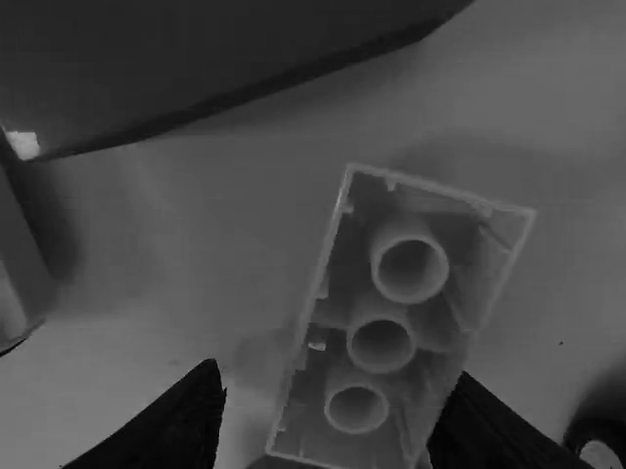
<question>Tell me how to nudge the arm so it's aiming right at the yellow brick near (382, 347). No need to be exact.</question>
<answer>right: 1 cm; up: 2 cm</answer>
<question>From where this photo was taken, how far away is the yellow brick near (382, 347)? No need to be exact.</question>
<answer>8 cm</answer>
